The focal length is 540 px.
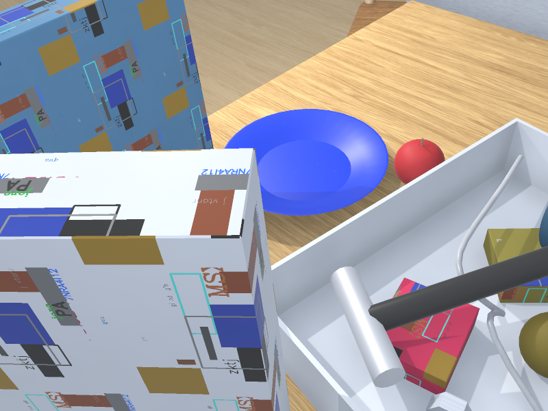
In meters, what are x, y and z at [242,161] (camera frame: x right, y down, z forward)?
(-0.015, -0.021, 0.250)

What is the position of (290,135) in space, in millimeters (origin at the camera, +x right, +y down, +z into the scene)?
(22, -97, 744)

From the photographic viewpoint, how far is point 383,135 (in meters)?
0.739

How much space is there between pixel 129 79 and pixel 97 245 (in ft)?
0.906

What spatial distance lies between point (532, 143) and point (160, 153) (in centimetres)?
49.9

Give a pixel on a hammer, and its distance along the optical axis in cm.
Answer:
[422,305], 45.4 cm

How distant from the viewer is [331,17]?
108.68 inches

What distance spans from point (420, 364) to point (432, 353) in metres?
0.016

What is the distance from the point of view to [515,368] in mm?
475

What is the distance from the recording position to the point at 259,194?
0.895 feet

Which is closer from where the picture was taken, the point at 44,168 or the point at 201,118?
the point at 44,168

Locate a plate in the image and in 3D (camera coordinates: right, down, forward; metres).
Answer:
[313,159], at (0.052, -0.060, 0.706)

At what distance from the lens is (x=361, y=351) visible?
44.2 centimetres

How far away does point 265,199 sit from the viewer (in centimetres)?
64.8

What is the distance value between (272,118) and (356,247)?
0.272 meters

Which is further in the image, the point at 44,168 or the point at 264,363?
the point at 264,363

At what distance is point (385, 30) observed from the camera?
0.959 metres

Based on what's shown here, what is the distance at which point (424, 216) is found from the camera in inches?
23.85

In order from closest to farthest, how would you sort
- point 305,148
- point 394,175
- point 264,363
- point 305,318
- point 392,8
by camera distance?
point 264,363 < point 305,318 < point 394,175 < point 305,148 < point 392,8
